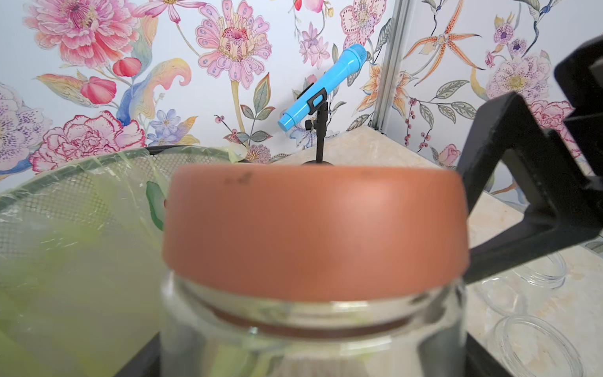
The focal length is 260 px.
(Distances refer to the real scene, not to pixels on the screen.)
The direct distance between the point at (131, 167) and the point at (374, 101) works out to 76.9cm.
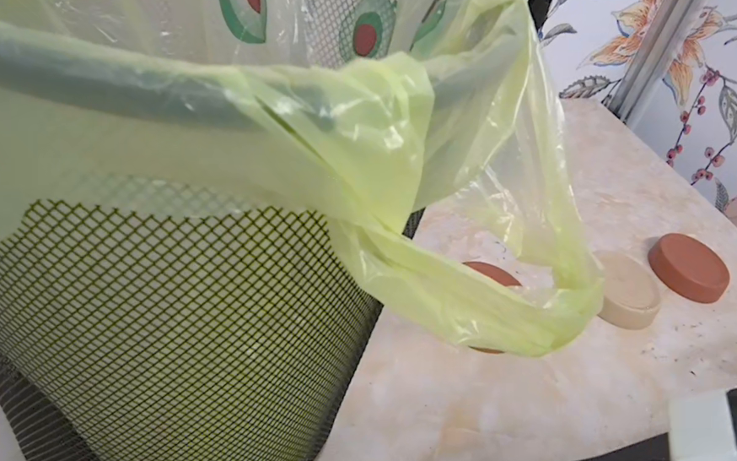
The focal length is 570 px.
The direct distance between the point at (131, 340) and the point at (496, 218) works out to 15.9cm.
